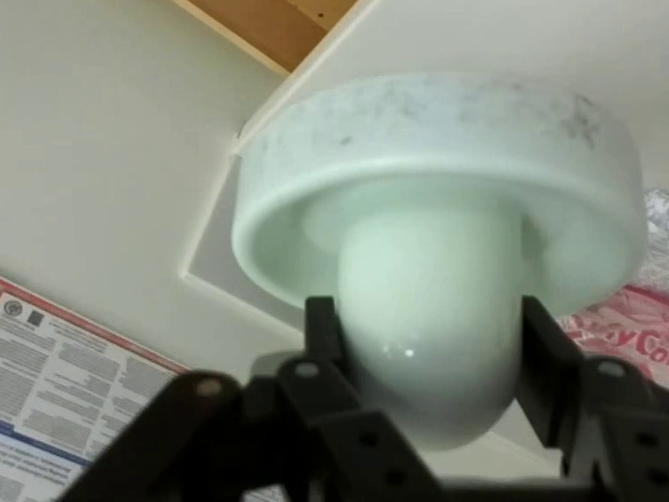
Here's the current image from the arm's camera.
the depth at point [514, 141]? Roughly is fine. I'd say 13 cm.
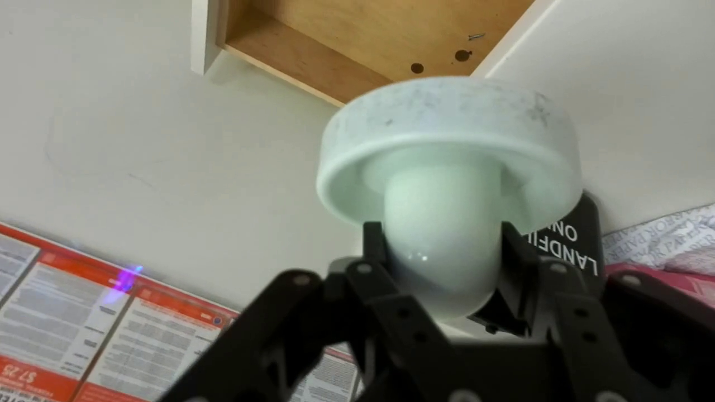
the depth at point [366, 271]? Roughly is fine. I'd say 12 cm.
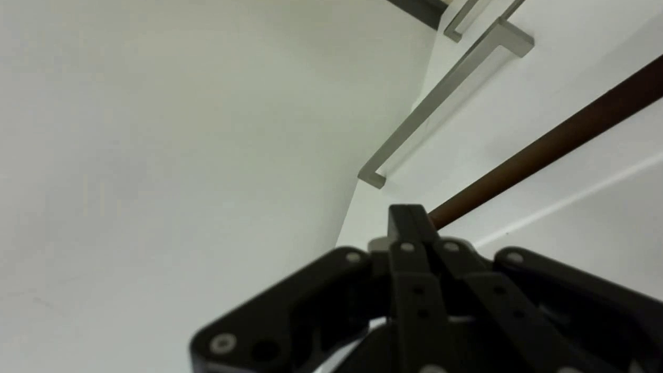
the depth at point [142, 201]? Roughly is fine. I'd say 50 cm.
